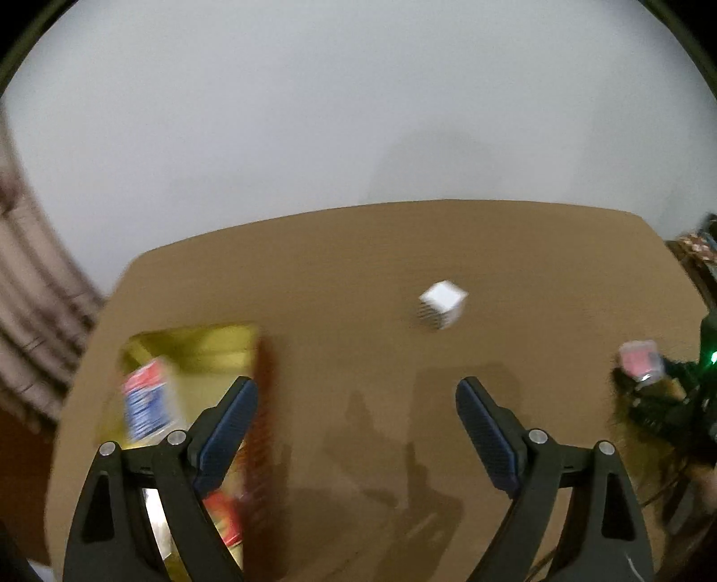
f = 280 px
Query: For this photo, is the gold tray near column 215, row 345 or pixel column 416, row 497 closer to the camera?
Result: pixel column 416, row 497
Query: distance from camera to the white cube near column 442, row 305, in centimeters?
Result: about 25.9cm
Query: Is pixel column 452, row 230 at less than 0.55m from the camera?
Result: yep
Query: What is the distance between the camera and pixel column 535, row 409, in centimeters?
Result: about 20.3cm
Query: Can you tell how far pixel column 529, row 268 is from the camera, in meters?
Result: about 0.318m
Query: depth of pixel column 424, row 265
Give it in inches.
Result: about 13.1in
